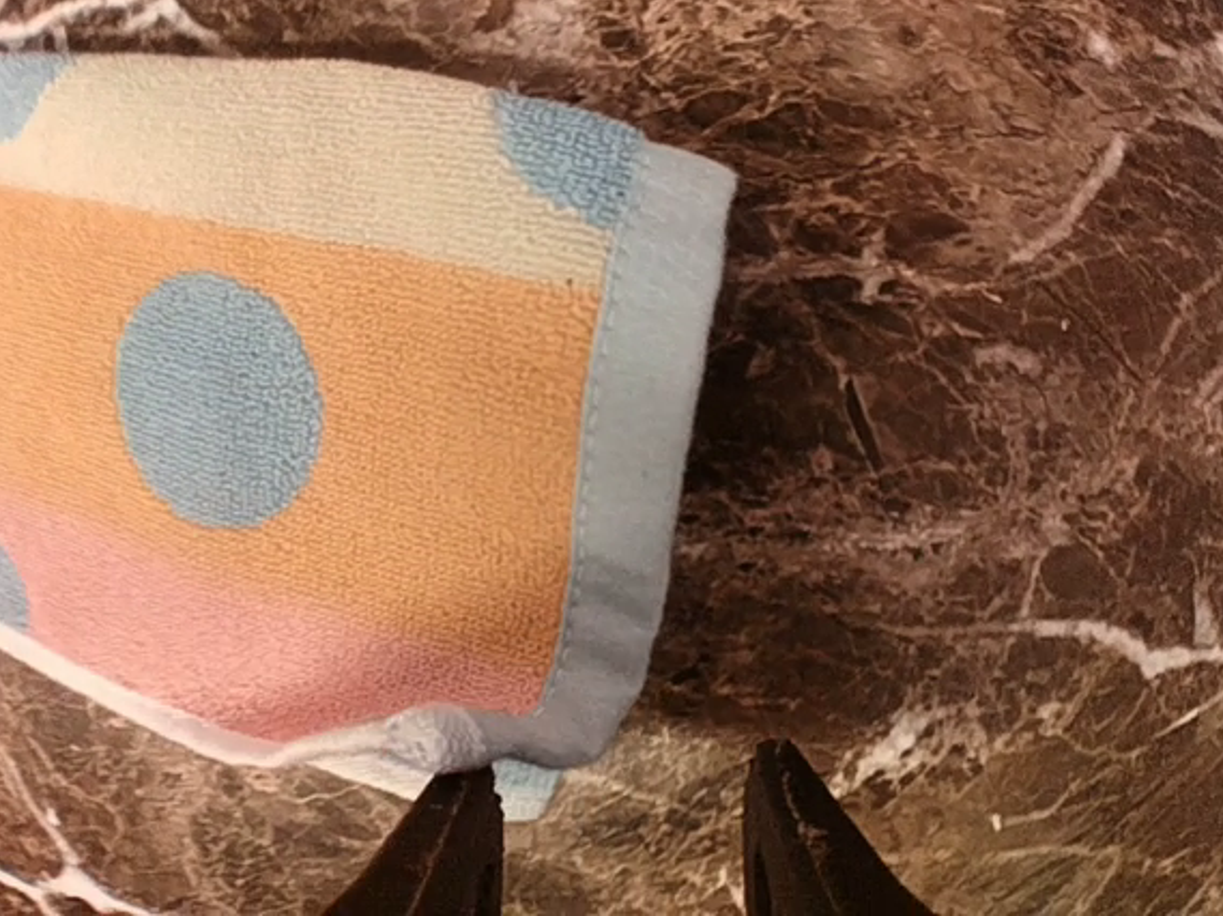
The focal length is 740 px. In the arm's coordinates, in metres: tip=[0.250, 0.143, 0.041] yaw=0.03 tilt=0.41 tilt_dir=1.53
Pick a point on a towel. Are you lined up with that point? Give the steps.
Towel: pixel (327, 345)
Where the gripper would land: (620, 723)
Error right in the image ≈ -0.046 m
Error up in the image ≈ 0.060 m
Image right, in the arm's axes = (cos(yaw), sin(yaw)) = (cos(0.03), sin(0.03)) = (1.000, 0.030)
Image up, in the arm's axes = (-sin(yaw), cos(yaw)) = (-0.030, 1.000)
Move = error right × image right + error up × image up = -0.046 × (1.000, 0.030) + 0.060 × (-0.030, 1.000) = (-0.048, 0.059) m
New position = tip + move = (0.250, 0.143) + (-0.048, 0.059) = (0.202, 0.202) m
Distance to move = √((-0.048)² + 0.059²) = 0.076 m
Lined up (within 0.02 m)? 0.076 ≥ 0.02, so no
